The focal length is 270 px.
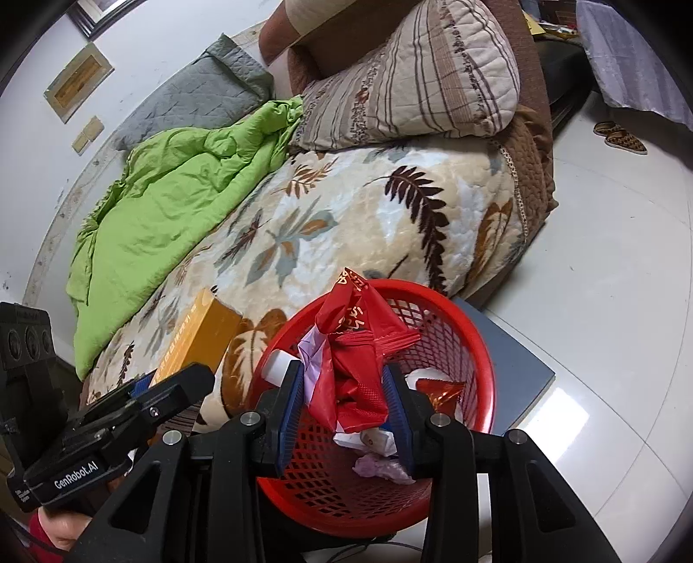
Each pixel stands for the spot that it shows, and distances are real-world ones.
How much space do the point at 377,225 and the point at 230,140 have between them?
2.032ft

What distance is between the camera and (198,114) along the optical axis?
0.701 metres

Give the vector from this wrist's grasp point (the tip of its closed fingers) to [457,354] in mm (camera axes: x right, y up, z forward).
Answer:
(92, -9, 69)

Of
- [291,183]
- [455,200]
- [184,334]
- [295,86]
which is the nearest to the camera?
[184,334]

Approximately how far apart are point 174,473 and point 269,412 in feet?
0.128

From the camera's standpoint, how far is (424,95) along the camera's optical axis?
0.274 m

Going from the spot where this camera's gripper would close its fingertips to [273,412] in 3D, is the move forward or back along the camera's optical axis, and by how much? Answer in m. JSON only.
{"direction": "back", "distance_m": 0.049}

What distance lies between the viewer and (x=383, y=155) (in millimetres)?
376

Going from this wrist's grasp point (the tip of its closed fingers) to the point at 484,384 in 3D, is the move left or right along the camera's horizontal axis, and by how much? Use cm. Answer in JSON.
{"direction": "right", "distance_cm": 8.6}

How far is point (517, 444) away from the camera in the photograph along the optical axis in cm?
6.0

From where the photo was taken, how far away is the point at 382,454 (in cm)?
21.9

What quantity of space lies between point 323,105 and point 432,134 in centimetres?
34.3

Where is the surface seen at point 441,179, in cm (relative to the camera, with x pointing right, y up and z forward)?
(12.5, 15.0, 29.2)

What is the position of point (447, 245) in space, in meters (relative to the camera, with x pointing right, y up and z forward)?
(0.130, 0.066, 0.305)

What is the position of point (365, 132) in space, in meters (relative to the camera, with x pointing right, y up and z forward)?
(0.043, 0.303, 0.415)

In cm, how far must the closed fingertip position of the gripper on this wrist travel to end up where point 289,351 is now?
13.7

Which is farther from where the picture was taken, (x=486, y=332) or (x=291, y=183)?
(x=291, y=183)

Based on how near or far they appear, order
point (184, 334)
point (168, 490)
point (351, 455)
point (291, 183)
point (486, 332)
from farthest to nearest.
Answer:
point (291, 183) > point (486, 332) > point (351, 455) > point (184, 334) > point (168, 490)

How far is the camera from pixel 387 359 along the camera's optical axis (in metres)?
0.119

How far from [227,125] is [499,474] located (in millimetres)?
1121

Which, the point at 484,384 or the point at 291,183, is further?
the point at 291,183

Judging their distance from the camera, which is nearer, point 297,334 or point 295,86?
point 297,334

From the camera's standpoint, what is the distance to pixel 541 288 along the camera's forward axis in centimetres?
54.6

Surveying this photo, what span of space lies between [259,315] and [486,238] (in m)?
0.325

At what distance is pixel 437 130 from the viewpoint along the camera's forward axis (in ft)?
0.995

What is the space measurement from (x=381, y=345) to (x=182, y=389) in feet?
0.336

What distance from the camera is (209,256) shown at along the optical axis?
53.0cm
